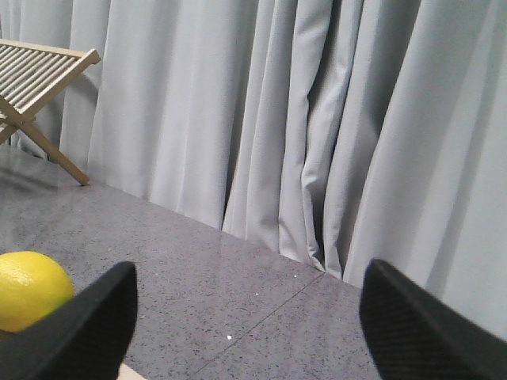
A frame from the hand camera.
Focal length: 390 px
fingertips → the lemon: 26 centimeters
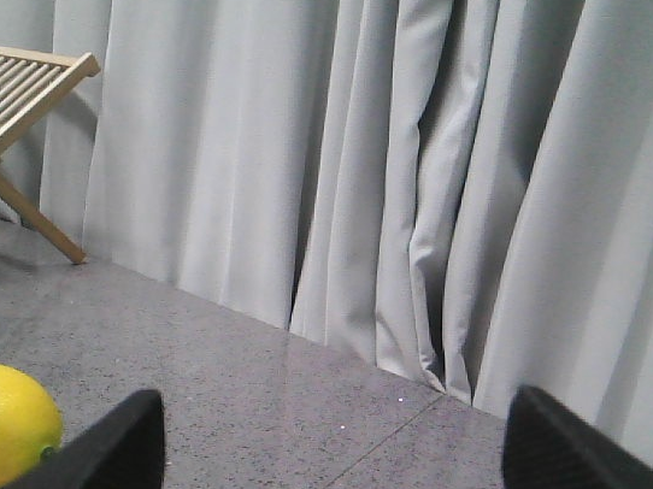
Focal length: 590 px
fingertips → the lemon: 26 centimeters
